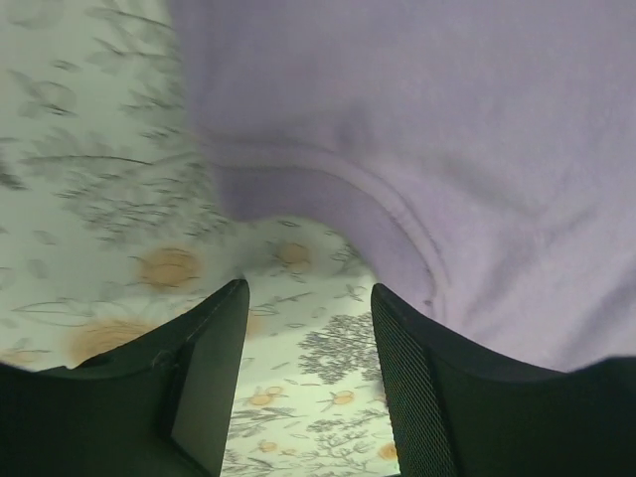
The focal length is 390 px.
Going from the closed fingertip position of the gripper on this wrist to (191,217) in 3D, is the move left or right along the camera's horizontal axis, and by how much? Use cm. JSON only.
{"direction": "left", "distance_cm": 3.8}

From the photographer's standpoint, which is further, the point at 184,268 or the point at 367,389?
the point at 367,389

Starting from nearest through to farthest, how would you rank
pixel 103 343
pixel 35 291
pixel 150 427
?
1. pixel 150 427
2. pixel 35 291
3. pixel 103 343

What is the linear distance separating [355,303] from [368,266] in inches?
0.88

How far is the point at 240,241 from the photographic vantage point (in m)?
0.138

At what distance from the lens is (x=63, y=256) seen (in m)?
0.131

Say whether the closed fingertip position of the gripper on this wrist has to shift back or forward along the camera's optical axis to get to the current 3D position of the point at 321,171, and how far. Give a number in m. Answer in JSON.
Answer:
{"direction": "back", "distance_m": 0.025}

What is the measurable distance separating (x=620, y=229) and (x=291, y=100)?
0.502 feet

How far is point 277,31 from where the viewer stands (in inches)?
3.78

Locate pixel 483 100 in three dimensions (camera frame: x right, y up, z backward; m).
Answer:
(0.052, 0.043, -0.116)

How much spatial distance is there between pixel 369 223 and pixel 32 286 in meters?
0.122

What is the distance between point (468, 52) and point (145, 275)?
12.7cm

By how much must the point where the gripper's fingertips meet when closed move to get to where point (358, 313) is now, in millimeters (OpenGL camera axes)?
(23, -14, -25)

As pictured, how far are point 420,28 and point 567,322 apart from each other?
0.599ft

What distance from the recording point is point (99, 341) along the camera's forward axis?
6.36 inches

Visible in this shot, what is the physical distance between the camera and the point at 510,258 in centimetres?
16.6

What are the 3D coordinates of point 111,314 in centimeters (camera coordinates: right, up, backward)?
(-7.8, -2.8, -15.2)

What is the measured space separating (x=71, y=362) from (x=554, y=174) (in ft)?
0.684

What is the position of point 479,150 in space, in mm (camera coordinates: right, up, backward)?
(56, 30, -128)

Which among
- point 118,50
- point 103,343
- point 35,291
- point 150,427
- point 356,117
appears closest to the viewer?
point 150,427

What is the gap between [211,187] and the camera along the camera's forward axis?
122mm

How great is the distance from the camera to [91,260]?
0.439 ft

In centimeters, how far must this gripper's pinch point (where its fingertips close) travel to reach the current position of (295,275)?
0.8

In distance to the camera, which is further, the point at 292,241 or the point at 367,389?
the point at 367,389

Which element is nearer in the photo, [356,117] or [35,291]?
[356,117]

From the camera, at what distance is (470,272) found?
0.168 m

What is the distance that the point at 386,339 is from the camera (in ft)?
0.376
